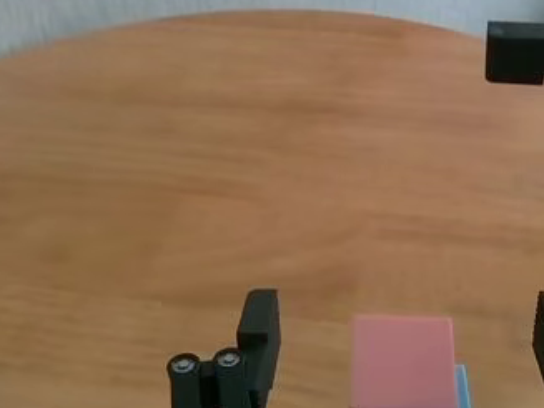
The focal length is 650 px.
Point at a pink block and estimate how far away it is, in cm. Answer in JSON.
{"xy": [401, 353], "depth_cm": 18.8}
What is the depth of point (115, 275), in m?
0.323
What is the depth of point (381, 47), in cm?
50.5
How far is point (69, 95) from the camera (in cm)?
44.5
